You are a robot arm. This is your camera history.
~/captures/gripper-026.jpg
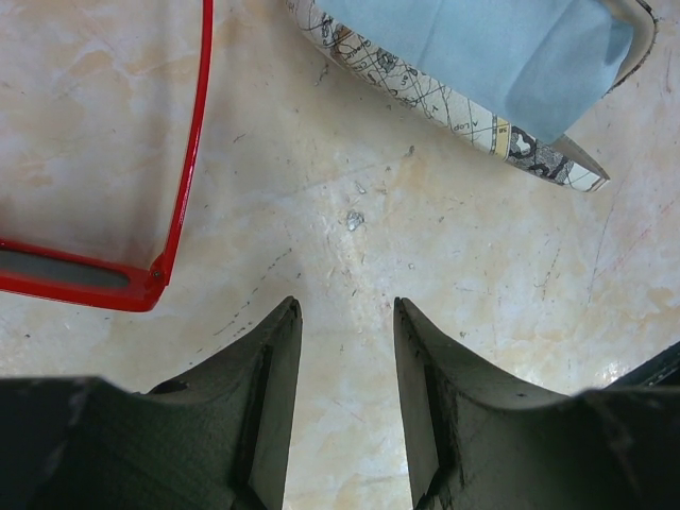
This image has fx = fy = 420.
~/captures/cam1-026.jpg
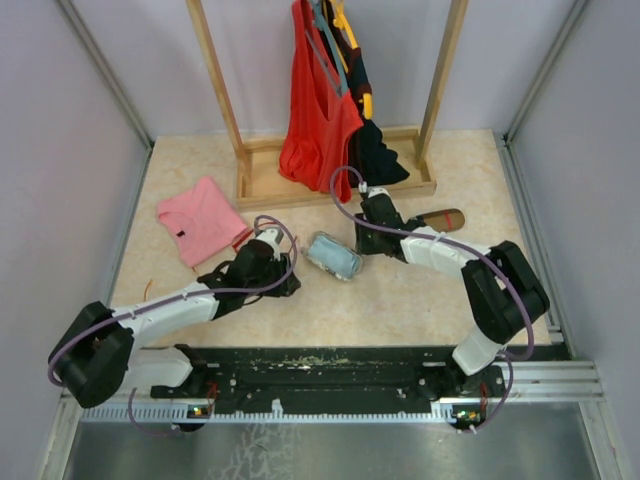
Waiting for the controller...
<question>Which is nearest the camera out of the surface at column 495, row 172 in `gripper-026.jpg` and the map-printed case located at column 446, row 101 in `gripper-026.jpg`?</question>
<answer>map-printed case located at column 446, row 101 in `gripper-026.jpg`</answer>
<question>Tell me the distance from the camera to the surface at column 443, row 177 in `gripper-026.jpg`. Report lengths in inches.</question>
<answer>8.2</answer>
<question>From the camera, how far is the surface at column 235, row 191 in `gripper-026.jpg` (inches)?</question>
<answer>6.7</answer>
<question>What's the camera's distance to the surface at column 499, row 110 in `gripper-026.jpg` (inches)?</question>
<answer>5.9</answer>
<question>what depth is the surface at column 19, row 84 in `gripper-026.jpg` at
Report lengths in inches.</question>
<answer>5.5</answer>
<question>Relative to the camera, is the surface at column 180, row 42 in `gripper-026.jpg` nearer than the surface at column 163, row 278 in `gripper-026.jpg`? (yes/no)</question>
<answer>no</answer>
